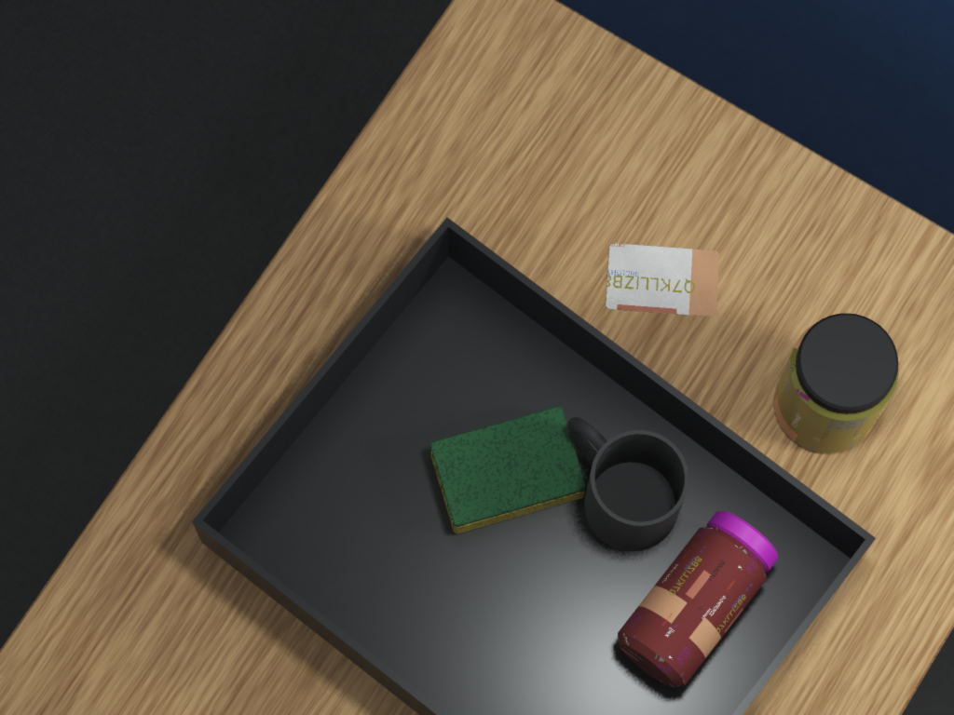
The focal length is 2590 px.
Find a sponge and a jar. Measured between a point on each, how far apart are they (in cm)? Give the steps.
Sponge: pixel (508, 469), depth ≈ 194.3 cm
Jar: pixel (837, 383), depth ≈ 186.9 cm
Difference in the image plane ≈ 24.6 cm
Depth difference = 194.3 − 186.9 = 7.4 cm
Straight-line distance = √(difference in the image plane² + depth difference²) = √(24.6² + 7.4²) = 25.7 cm
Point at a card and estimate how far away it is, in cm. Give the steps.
Pixel: (662, 279)
Edges: (607, 275), (717, 284)
Span in pixels = √((717 − 607)² + (284 − 275)²) = 110 px
Actual span ≈ 8.6 cm
Depth = focal length × actual span ÷ span in pixels = 2590 × 8.6 ÷ 110 = 202.5 cm
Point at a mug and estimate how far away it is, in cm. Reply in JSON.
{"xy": [631, 485], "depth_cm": 196.7}
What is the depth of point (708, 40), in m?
2.426
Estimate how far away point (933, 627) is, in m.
1.947
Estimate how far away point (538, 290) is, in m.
1.939
